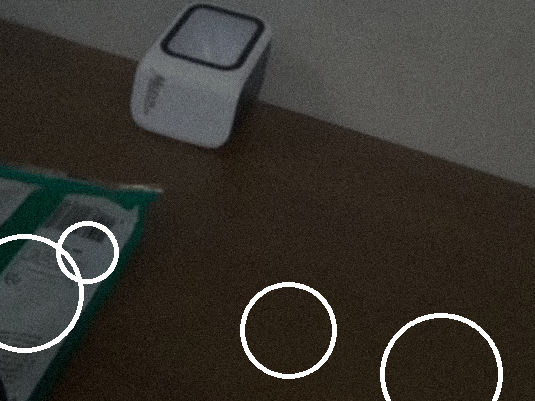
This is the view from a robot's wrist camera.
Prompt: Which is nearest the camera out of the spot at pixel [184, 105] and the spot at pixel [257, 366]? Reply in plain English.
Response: Going with the spot at pixel [257, 366].

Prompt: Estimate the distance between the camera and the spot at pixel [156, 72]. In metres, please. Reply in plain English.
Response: 0.532 meters, roughly.

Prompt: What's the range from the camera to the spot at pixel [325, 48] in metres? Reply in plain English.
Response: Its depth is about 0.618 meters.

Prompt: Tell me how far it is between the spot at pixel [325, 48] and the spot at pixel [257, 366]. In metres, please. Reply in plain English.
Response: ~0.366 meters

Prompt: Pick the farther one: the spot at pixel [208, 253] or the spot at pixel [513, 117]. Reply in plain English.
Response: The spot at pixel [513, 117] is more distant.

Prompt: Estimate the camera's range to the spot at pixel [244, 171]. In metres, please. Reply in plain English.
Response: Maybe 0.530 meters.

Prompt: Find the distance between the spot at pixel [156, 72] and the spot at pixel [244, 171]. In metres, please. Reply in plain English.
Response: About 0.108 meters apart.

